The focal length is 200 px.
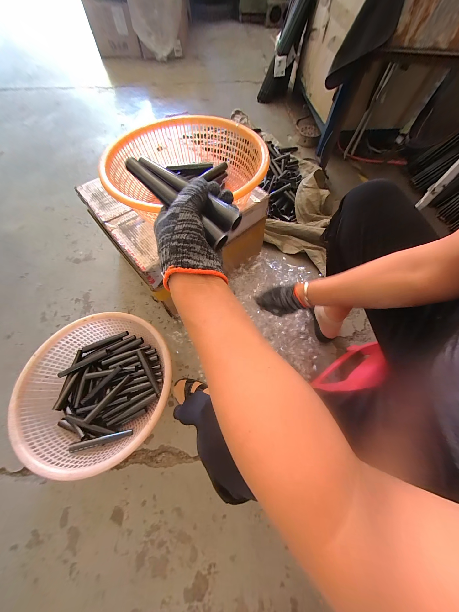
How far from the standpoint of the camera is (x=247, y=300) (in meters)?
0.628

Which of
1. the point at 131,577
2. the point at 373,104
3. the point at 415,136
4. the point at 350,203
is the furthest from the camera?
the point at 415,136

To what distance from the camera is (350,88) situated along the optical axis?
839 mm

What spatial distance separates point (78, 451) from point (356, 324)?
94.9 centimetres

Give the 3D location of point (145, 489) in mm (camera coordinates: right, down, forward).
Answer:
(-224, 492, 526)

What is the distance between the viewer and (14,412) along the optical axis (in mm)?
496

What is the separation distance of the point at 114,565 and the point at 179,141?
115.1 cm

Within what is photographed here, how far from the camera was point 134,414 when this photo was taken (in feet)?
1.920

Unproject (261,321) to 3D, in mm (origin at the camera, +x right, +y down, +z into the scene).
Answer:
(104, 49, 637)

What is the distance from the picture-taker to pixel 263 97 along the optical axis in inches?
58.70

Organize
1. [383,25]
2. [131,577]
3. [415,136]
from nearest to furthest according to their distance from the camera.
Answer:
[131,577], [383,25], [415,136]

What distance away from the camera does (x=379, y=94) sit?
91.5 centimetres

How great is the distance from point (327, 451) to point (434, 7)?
1.122m

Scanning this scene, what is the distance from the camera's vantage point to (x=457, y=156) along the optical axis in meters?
0.934

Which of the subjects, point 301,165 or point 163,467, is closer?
point 163,467

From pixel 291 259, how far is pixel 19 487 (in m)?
1.116

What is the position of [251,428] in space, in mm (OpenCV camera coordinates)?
(14, 81, 129)

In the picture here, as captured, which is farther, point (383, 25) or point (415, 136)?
point (415, 136)

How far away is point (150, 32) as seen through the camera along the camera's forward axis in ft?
4.750

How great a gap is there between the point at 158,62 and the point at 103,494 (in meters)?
2.917

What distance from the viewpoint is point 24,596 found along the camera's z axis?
1.438 ft

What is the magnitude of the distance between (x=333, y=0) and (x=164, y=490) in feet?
7.158

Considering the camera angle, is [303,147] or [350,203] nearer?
[350,203]
